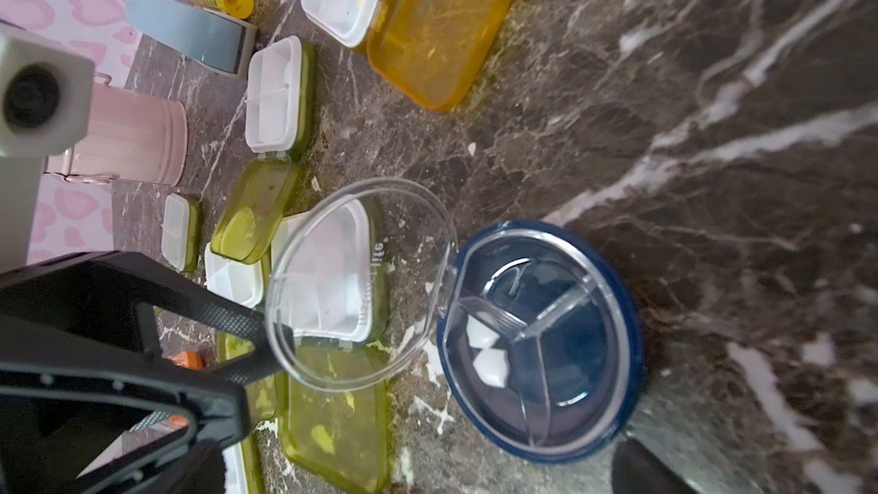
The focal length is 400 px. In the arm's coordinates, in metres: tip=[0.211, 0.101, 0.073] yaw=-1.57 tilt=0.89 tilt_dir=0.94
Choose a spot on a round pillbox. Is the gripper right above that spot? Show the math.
Round pillbox: at (539, 343)
Where the gripper would land: (535, 397)
Error right in the picture ≈ -0.001 m
Error up in the picture ≈ 0.016 m
Picture right, in the arm's axes = (cos(yaw), sin(yaw)) = (cos(-1.57), sin(-1.57)) = (0.001, -1.000)
Picture up, in the arm's axes = (-sin(yaw), cos(yaw)) = (1.000, 0.001)
Move = error right × picture right + error up × picture up = -0.001 × (0.001, -1.000) + 0.016 × (1.000, 0.001) = (0.016, 0.001) m
Target = tip + move = (0.211, 0.101) + (0.016, 0.001) = (0.227, 0.102) m
Length of the move = √(0.016² + 0.001²) = 0.016 m
Lined up (within 0.02 m)? 0.016 < 0.02, so yes
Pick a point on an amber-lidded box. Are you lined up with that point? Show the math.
Amber-lidded box: at (441, 5)
Where the gripper would land: (535, 397)
Error right in the picture ≈ -0.053 m
Error up in the picture ≈ 0.149 m
Picture right, in the arm's axes = (cos(yaw), sin(yaw)) = (cos(-1.57), sin(-1.57)) = (0.001, -1.000)
Picture up, in the arm's axes = (-sin(yaw), cos(yaw)) = (1.000, 0.001)
Move = error right × picture right + error up × picture up = -0.053 × (0.001, -1.000) + 0.149 × (1.000, 0.001) = (0.149, 0.053) m
Target = tip + move = (0.211, 0.101) + (0.149, 0.053) = (0.360, 0.154) m
Length of the move = √(0.149² + 0.053²) = 0.158 m
Lined up (within 0.02 m)? 0.158 ≥ 0.02, so no
